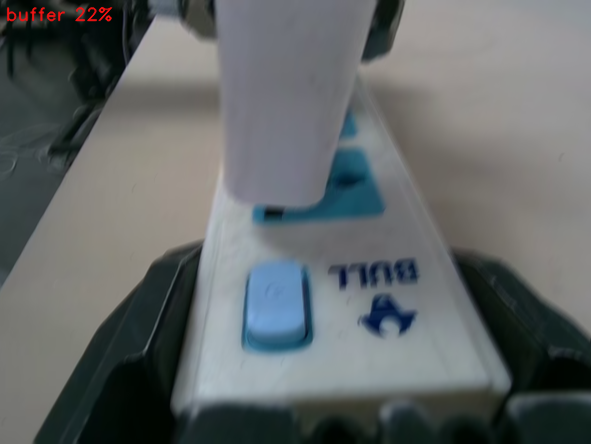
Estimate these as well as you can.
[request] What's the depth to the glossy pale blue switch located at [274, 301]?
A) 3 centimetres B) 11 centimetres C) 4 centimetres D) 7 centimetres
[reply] D) 7 centimetres
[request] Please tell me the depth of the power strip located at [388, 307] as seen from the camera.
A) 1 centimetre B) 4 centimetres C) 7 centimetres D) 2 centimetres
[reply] C) 7 centimetres
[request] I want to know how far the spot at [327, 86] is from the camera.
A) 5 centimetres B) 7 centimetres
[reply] B) 7 centimetres
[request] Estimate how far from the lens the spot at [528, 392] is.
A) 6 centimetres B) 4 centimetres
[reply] A) 6 centimetres
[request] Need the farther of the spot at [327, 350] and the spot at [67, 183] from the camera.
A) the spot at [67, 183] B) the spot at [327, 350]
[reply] A) the spot at [67, 183]
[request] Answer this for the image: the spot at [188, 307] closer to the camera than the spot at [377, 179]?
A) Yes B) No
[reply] A) Yes
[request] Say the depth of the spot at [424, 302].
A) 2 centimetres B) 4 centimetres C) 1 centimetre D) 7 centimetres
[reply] D) 7 centimetres
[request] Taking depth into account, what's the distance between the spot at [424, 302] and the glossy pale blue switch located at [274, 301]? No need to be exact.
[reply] 3 centimetres
